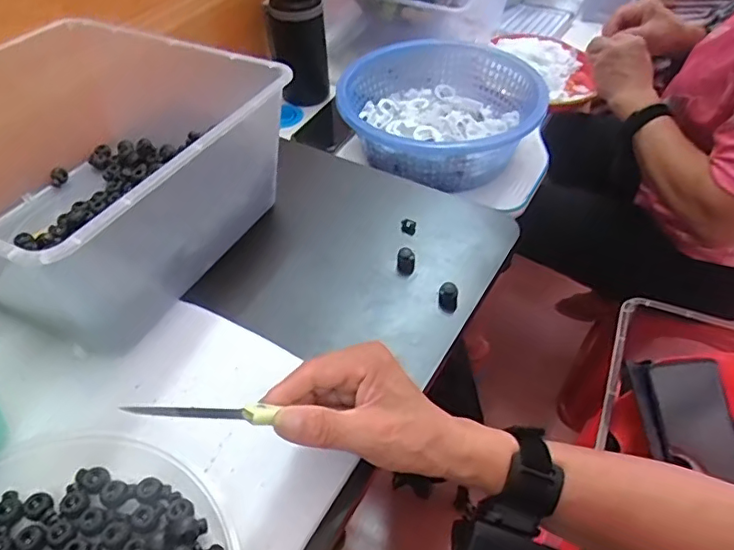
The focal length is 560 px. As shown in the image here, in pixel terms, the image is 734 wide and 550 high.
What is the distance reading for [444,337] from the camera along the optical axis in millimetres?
492

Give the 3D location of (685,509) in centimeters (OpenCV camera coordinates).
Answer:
(20.3, 15.0, 36.0)

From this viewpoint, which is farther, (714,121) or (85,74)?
(714,121)

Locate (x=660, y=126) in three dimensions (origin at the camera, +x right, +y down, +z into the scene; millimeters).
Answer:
(383, -194, 736)

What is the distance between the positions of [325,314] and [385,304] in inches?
2.16

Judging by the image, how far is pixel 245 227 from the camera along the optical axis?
21.89 inches

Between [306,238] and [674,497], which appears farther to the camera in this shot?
[306,238]

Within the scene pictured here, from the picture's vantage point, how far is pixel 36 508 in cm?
37.2

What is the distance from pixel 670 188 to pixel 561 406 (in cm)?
70.5

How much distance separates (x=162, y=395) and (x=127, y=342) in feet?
0.206

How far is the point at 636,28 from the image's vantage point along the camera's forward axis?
0.824 m

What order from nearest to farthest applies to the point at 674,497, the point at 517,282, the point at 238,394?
the point at 674,497 → the point at 238,394 → the point at 517,282

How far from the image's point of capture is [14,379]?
45.5 centimetres

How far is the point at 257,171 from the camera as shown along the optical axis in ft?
1.779

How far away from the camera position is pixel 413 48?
0.821 metres

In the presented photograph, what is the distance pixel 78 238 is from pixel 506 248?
37.0 centimetres

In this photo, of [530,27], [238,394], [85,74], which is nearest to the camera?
[238,394]

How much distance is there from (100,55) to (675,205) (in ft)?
2.255

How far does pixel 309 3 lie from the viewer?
79.7 cm

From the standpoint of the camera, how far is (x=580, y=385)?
1248 millimetres

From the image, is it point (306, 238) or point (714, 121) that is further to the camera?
point (714, 121)

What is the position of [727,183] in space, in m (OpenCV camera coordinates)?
(0.406, -0.103, 0.635)

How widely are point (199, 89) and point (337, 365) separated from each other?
1.185ft
